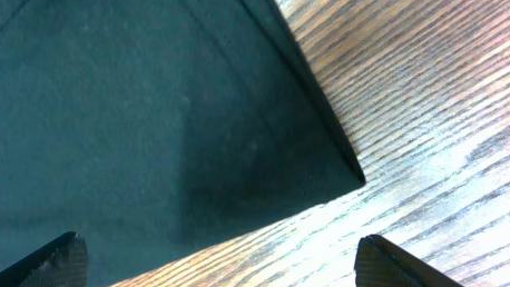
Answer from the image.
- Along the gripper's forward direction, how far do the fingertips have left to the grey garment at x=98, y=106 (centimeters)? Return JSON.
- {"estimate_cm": 7.9}
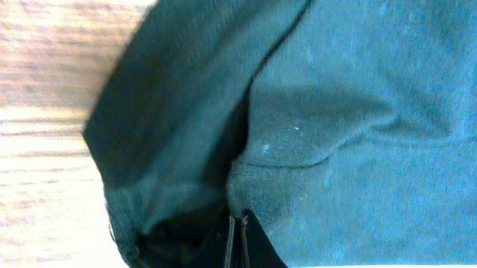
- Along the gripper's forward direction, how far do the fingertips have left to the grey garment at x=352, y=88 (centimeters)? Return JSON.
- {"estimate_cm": 4.3}
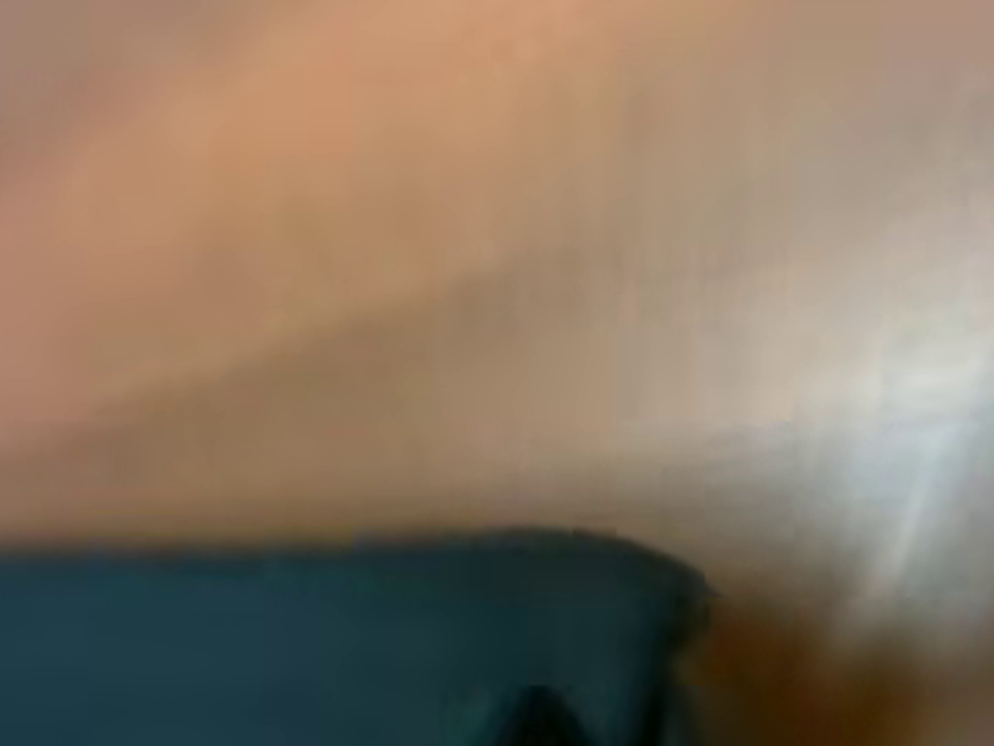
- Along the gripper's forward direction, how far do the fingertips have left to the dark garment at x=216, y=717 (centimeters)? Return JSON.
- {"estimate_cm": 8.2}
